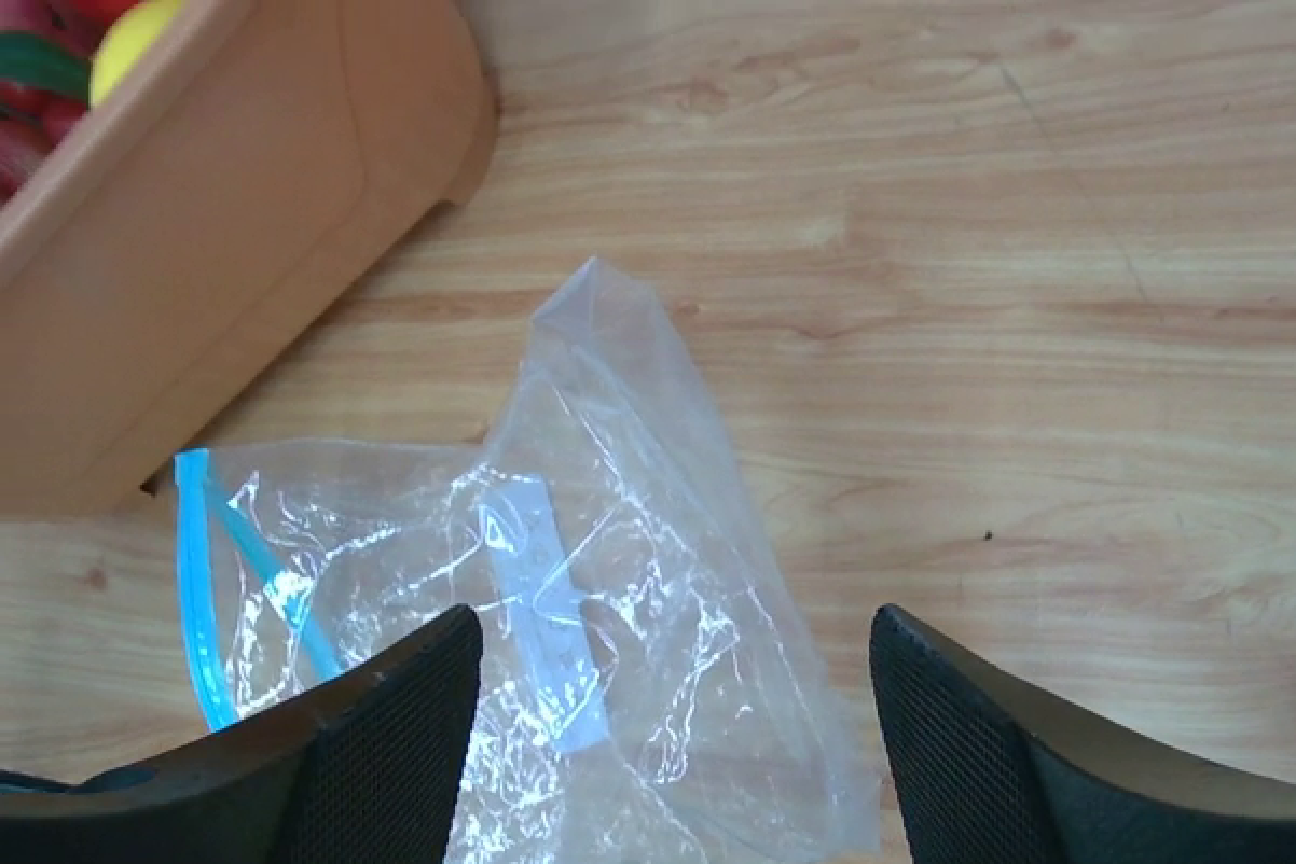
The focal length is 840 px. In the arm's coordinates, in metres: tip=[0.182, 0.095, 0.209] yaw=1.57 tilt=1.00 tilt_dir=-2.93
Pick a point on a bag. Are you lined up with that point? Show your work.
Bag: pixel (663, 753)
Going straight down, the gripper lands at: (832, 609)
Error right in the picture ≈ -0.073 m
Error up in the picture ≈ -0.060 m
Picture right, in the arm's axes = (cos(yaw), sin(yaw)) = (cos(1.57), sin(1.57)) = (0.001, 1.000)
Picture up, in the arm's axes = (-sin(yaw), cos(yaw)) = (-1.000, 0.001)
Move = error right × picture right + error up × picture up = -0.073 × (0.001, 1.000) + (-0.060) × (-1.000, 0.001) = (0.060, -0.073) m
New position = tip + move = (0.182, 0.095) + (0.060, -0.073) = (0.242, 0.022) m
Length of the move = √(0.060² + (-0.073)²) = 0.094 m
Lined up (within 0.02 m)? 0.094 ≥ 0.02, so no
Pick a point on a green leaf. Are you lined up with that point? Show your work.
Green leaf: pixel (35, 63)
Going straight down, the gripper lands at: (832, 609)
Error right in the picture ≈ -0.327 m
Error up in the picture ≈ 0.239 m
Picture right, in the arm's axes = (cos(yaw), sin(yaw)) = (cos(1.57), sin(1.57)) = (0.001, 1.000)
Picture up, in the arm's axes = (-sin(yaw), cos(yaw)) = (-1.000, 0.001)
Move = error right × picture right + error up × picture up = -0.327 × (0.001, 1.000) + 0.239 × (-1.000, 0.001) = (-0.239, -0.327) m
New position = tip + move = (0.182, 0.095) + (-0.239, -0.327) = (-0.057, -0.232) m
Length of the move = √((-0.239)² + (-0.327)²) = 0.405 m
Lined up (within 0.02 m)? 0.405 ≥ 0.02, so no
